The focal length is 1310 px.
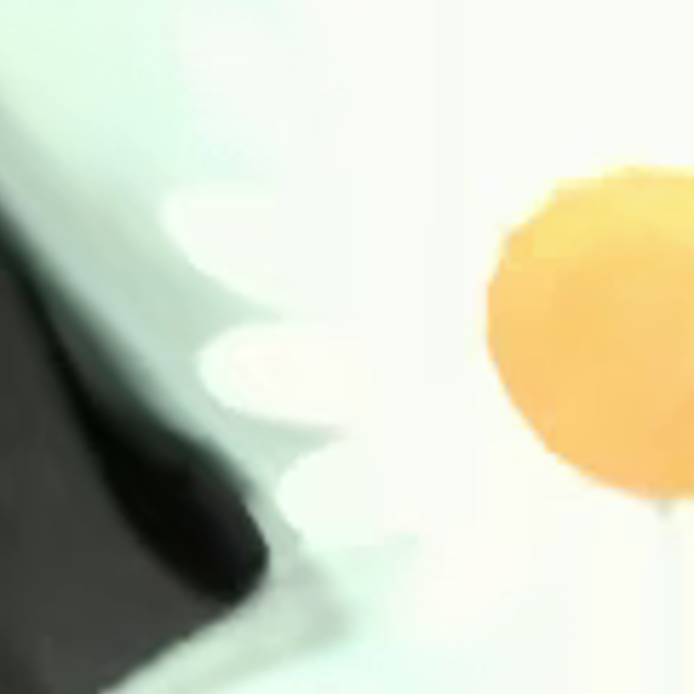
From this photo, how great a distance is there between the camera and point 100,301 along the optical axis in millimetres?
213

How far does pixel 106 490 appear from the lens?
236mm

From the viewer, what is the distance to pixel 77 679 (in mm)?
270

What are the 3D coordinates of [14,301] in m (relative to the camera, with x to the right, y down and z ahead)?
(-0.056, -0.008, 0.222)

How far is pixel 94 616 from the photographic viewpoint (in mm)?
256

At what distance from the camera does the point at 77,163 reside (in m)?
0.20

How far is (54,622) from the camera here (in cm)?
26.4

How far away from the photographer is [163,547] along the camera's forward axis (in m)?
0.24

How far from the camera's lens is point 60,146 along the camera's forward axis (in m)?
0.20

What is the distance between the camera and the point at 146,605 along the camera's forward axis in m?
0.25
